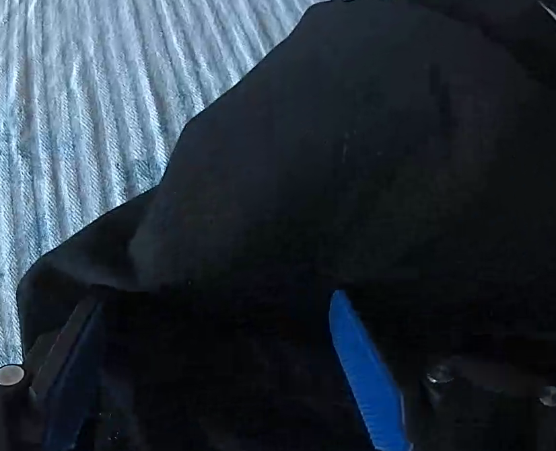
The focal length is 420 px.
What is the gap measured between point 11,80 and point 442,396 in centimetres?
17.6

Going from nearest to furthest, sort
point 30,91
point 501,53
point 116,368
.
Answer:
1. point 501,53
2. point 116,368
3. point 30,91

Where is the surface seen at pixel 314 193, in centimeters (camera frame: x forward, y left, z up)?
(10.0, -0.9, 0.7)

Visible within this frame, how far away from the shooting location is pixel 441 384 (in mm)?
71

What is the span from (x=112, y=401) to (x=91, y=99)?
10.6cm

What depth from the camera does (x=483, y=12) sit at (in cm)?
8.1

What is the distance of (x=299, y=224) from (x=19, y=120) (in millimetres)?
111

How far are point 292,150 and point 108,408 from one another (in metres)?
0.084

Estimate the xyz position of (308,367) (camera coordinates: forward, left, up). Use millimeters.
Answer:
(107, -9, -38)

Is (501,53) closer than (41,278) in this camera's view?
Yes

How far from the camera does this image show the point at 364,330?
90 millimetres

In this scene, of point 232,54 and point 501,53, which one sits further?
point 232,54

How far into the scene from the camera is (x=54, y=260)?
10.8 cm

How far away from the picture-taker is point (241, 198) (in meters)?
0.101

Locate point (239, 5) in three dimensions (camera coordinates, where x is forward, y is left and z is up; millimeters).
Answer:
(164, 15, 97)

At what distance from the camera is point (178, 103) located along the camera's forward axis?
0.144 m

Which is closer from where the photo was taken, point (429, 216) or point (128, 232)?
point (429, 216)

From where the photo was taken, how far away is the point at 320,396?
0.106m

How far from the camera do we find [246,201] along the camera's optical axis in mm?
101

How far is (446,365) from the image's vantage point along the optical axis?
2.90 inches

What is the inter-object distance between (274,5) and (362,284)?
13.2cm

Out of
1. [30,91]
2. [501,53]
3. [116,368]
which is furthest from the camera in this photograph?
[30,91]
